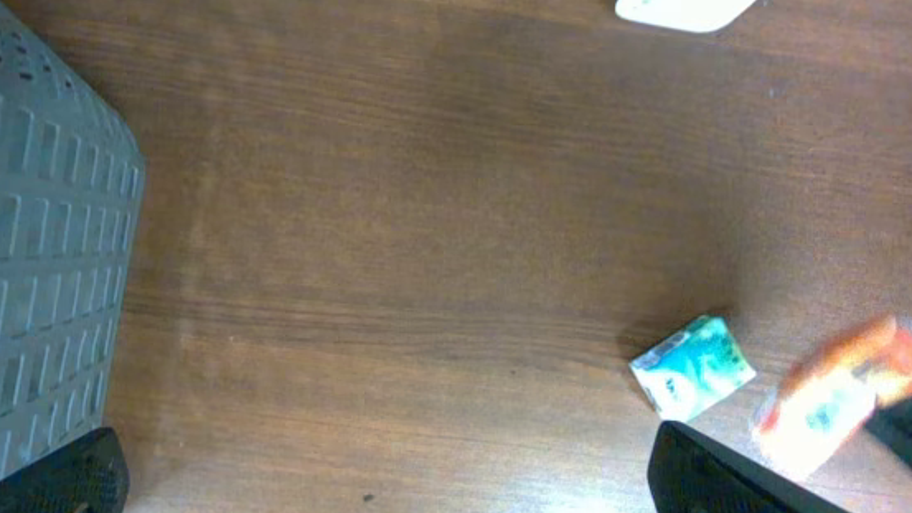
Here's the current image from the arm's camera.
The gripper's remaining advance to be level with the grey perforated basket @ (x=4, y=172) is 13.7 centimetres.
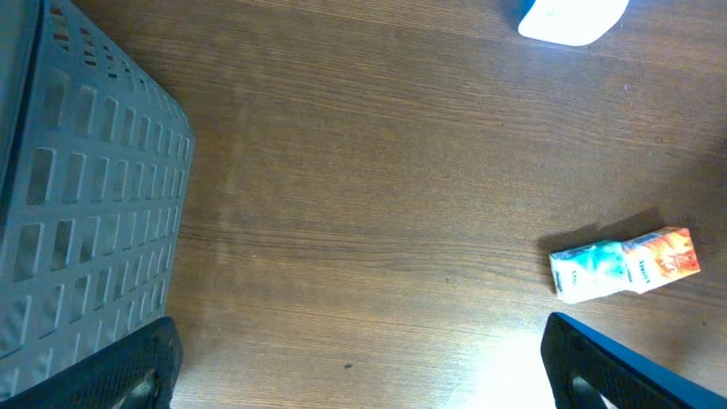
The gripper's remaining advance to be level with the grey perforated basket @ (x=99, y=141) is 13.9 centimetres.
